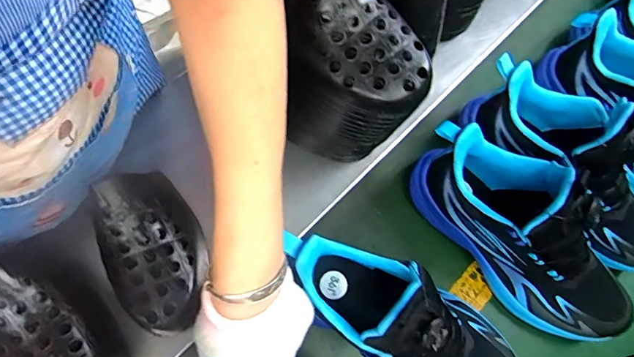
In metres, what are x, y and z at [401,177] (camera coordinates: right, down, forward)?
(0.100, -0.001, 0.500)

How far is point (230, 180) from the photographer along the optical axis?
270 millimetres

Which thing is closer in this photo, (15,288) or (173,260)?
(15,288)

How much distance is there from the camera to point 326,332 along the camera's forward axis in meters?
0.444

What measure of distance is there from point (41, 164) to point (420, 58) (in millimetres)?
286

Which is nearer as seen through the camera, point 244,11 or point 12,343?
point 244,11

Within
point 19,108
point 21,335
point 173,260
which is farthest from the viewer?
point 173,260

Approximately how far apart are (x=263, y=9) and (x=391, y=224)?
0.309 m

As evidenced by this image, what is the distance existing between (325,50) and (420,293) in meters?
0.203

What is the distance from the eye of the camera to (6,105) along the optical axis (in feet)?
0.757

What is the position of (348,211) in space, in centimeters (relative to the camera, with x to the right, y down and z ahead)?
(3.6, 3.8, 49.2)

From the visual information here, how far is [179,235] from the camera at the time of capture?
404 mm

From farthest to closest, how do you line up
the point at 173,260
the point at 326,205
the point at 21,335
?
the point at 326,205, the point at 173,260, the point at 21,335

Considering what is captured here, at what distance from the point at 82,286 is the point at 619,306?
0.520 metres

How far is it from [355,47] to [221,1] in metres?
0.129

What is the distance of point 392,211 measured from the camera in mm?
493

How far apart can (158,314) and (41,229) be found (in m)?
0.137

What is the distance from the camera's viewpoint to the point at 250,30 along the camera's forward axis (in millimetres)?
245

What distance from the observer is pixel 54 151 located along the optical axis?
0.974 ft

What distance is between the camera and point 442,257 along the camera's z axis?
48.1 cm

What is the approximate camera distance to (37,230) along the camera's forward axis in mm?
385

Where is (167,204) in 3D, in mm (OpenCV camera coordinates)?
(-145, 25, 413)

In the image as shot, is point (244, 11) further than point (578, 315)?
No
